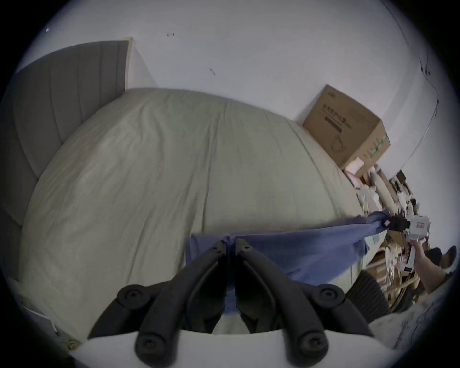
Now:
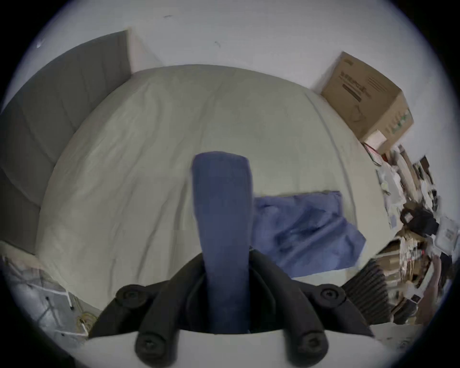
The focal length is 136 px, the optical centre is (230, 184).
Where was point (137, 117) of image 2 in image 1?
[135, 140]
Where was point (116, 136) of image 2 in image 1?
[112, 160]
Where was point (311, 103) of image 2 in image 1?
[296, 136]
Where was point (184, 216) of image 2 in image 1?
hidden
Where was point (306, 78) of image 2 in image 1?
[291, 110]
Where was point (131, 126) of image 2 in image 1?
[129, 151]
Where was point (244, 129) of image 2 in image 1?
[245, 166]
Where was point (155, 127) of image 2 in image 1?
[157, 156]
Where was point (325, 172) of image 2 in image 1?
[315, 203]
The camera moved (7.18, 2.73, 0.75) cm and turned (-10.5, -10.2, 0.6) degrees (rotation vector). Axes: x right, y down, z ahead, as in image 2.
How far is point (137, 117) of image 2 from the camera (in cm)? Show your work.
Match in image 1: (135, 140)
Lens distortion: too large to triangulate
Depth ≈ 32.3 cm
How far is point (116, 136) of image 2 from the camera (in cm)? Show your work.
Match in image 1: (112, 160)
Lens distortion: too large to triangulate
Depth ≈ 27.6 cm
